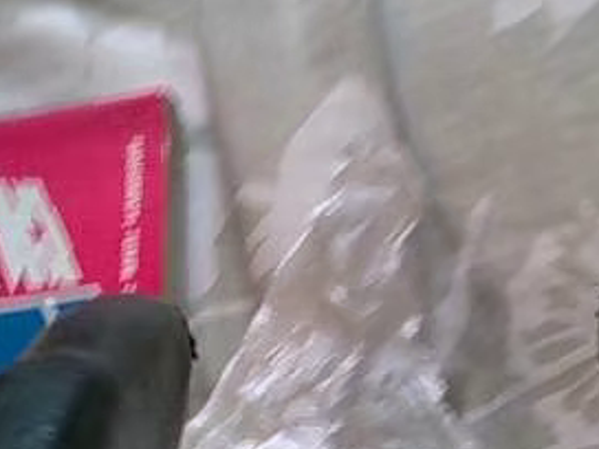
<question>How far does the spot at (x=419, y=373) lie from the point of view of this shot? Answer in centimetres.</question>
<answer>15.6 cm</answer>
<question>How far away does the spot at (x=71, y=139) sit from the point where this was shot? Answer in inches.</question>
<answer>8.2 in</answer>
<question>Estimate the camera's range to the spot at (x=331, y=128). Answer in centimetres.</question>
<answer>19.3 cm</answer>
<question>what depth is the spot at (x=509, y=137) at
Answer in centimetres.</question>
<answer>19.1 cm</answer>
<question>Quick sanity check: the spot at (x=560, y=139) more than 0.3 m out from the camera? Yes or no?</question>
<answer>no</answer>
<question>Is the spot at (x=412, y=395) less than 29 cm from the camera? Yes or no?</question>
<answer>yes</answer>
